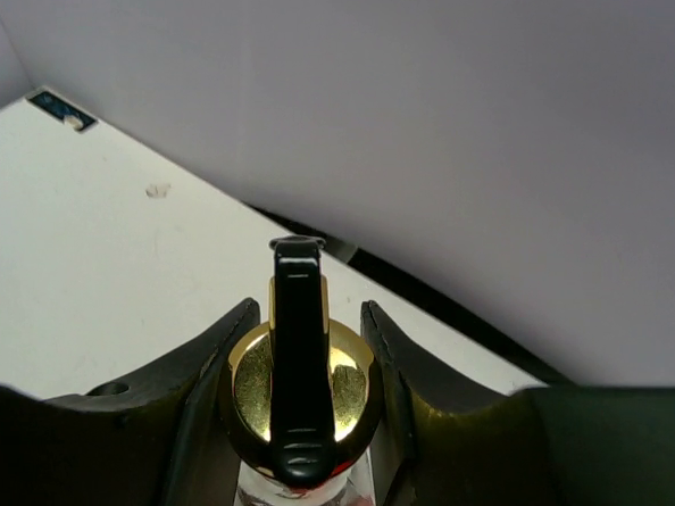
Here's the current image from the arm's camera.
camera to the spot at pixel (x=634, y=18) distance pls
roughly 11.2 inches
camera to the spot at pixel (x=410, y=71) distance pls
roughly 15.3 inches
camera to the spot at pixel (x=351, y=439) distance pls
roughly 3.4 inches
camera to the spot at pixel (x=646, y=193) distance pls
roughly 13.9 inches
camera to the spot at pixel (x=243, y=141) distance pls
roughly 21.8 inches
